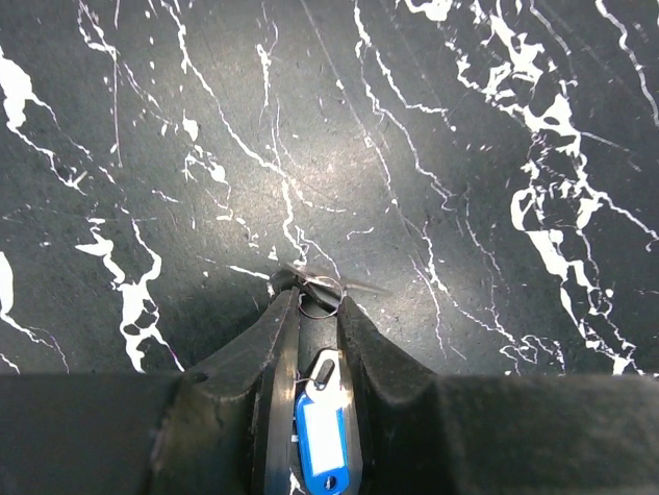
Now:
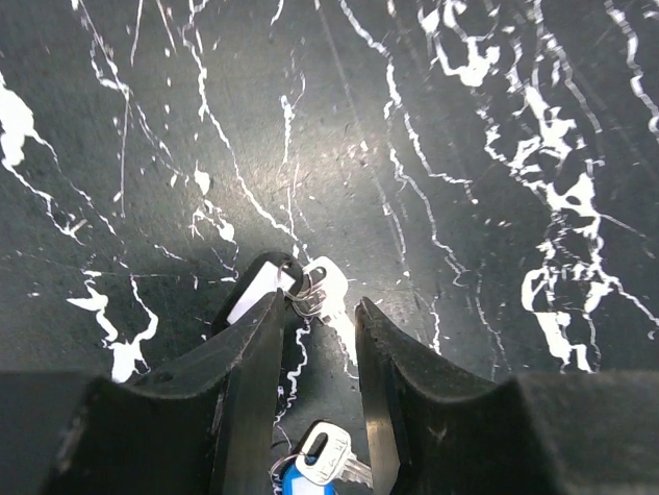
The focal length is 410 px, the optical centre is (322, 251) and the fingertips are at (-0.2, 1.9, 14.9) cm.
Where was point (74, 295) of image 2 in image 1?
[81, 242]
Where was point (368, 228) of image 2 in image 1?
[352, 161]
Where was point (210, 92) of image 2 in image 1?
[190, 46]
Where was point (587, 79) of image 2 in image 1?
[550, 5]
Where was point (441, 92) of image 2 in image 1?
[409, 28]
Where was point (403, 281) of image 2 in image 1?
[392, 209]
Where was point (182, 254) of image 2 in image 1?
[178, 197]
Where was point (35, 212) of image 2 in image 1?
[40, 168]
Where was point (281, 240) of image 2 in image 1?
[270, 178]
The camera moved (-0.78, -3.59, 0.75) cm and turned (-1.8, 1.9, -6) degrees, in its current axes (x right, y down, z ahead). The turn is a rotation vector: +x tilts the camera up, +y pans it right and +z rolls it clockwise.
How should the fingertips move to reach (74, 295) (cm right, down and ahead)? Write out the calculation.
In image 1: (81, 242)
Lens distortion: small
Without the rotation = (81, 242) rotated by (1.8, -1.9, 6) degrees = (65, 202)
Disparity in y = 202 - 295 = -93 px
Pixels from centre = 202 - 251 = -49 px
Depth = (focal length × move down - pixels from centre × move ahead) / disparity = (410 × (-3.59) - (-49) × 0.75) / (-93) = (-1471.9 - (-36.75)) / (-93) = -1435.15 / (-93) = 15.4 cm
Right of the camera = (x - centre x) × depth / focal length = (74 - 322) × 15.4 / 410 = -9.3 cm
Down from the camera = (y - centre y) × depth / focal length = (295 - 251) × 15.4 / 410 = 1.7 cm
From the fingertips = (right, down, depth) - fingertips = (-9.3, 1.7, 15.4) - (-0.2, 1.9, 14.9) = (-9.1, -0.2, 0.5) cm
Between the fingers? no
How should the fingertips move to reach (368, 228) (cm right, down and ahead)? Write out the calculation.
In image 1: (352, 161)
Lens distortion: small
Without the rotation = (352, 161) rotated by (1.8, -1.9, 6) degrees = (349, 151)
Disparity in y = 151 - 228 = -77 px
Pixels from centre = 151 - 251 = -100 px
Depth = (focal length × move down - pixels from centre × move ahead) / disparity = (410 × (-3.59) - (-100) × 0.75) / (-77) = (-1471.9 - (-75)) / (-77) = -1396.9 / (-77) = 18.1 cm
Right of the camera = (x - centre x) × depth / focal length = (368 - 322) × 18.1 / 410 = 2.0 cm
Down from the camera = (y - centre y) × depth / focal length = (228 - 251) × 18.1 / 410 = -1.0 cm
From the fingertips = (right, down, depth) - fingertips = (2.0, -1.0, 18.1) - (-0.2, 1.9, 14.9) = (2.2, -2.9, 3.2) cm
Between the fingers? no
